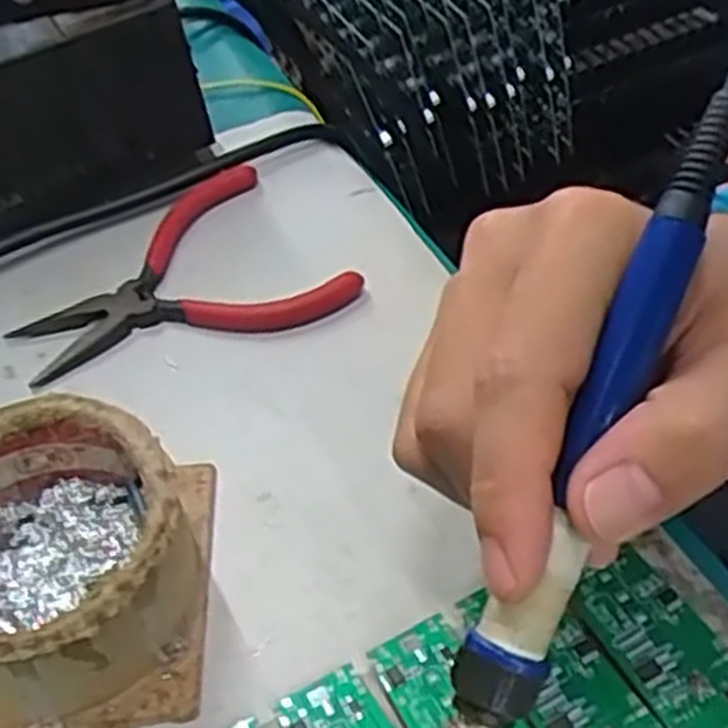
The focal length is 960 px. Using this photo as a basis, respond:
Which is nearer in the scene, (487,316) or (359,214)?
(487,316)

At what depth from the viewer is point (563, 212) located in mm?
217

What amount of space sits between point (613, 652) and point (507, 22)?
479 mm

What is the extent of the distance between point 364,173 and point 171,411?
0.477ft

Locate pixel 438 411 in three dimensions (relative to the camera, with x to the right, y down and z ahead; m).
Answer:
(0.017, 0.011, 0.220)

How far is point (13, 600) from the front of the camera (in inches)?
10.73

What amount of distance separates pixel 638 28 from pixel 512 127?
0.901 ft

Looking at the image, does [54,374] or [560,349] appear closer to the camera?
[560,349]

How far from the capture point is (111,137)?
388 millimetres

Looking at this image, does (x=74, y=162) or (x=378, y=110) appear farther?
(x=378, y=110)

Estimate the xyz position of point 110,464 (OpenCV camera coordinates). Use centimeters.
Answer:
(-8.0, 3.2, 30.1)

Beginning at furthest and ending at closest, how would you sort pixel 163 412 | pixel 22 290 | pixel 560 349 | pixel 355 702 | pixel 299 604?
pixel 22 290 > pixel 163 412 > pixel 299 604 > pixel 355 702 > pixel 560 349

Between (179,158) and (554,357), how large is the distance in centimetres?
25.9

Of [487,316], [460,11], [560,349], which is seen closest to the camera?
[560,349]

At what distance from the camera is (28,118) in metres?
0.363

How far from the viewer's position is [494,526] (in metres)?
0.197

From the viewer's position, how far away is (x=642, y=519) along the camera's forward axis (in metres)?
0.196

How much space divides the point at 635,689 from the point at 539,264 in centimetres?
11.9

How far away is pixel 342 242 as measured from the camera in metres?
0.393

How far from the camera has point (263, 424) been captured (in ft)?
1.074

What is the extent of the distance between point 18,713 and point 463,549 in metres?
0.135

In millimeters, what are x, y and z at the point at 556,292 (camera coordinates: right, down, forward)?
(41, -15, 205)

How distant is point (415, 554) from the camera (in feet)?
0.958
